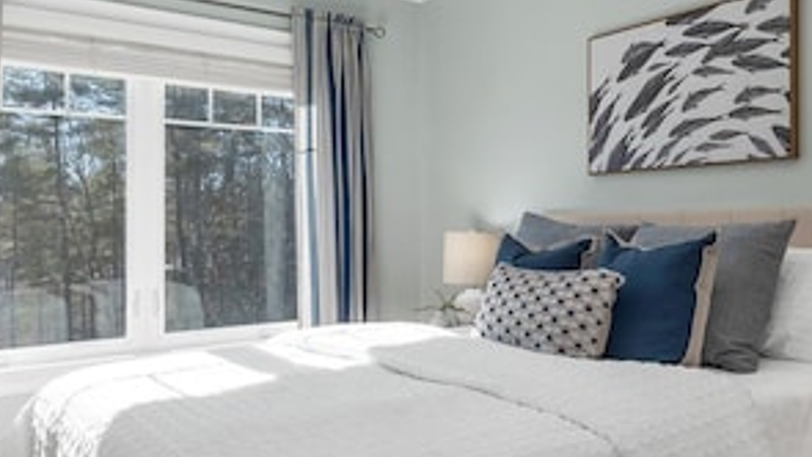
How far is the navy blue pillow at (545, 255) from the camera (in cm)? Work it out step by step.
Opposite edges: (499, 246), (590, 251)
Physical size ≈ 32.0 cm
Apparent size = √((590 − 499)² + (251 − 246)²) = 91 px
Focal length ≈ 740 px
Depth = focal length × physical size ÷ apparent size = 740 × 32.0 ÷ 91 = 260.2 cm
